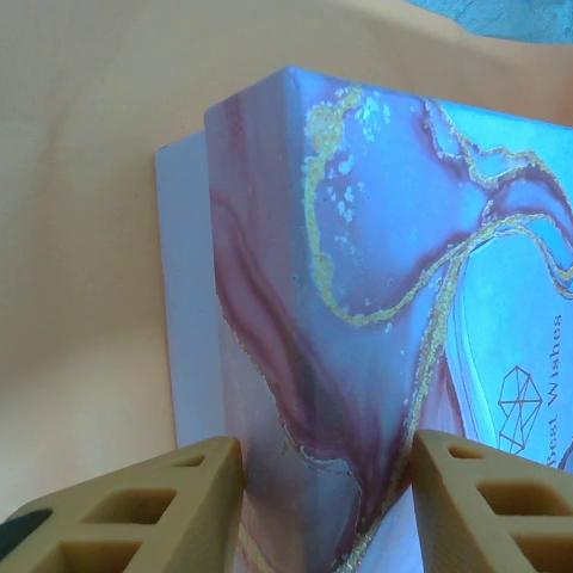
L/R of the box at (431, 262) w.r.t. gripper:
right
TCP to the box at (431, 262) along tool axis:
1.5 cm
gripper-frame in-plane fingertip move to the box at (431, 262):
2.1 cm to the right; 3.6 cm up
